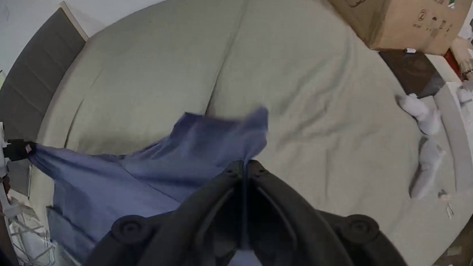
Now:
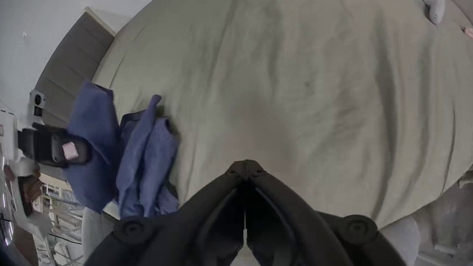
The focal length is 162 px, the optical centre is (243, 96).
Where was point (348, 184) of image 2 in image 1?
out of view
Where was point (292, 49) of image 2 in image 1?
hidden
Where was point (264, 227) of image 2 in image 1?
on the gripper
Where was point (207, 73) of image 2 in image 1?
hidden
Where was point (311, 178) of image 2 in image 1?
out of view
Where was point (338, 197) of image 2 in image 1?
out of view
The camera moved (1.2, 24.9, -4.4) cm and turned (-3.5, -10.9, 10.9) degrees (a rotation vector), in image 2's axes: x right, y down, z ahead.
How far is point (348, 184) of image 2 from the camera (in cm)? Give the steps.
Match in image 1: out of view, so can't triangulate
Depth by eye ≈ 11.7 cm
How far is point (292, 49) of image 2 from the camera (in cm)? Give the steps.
Match in image 1: hidden, so can't triangulate
Depth by eye ≈ 21.7 cm
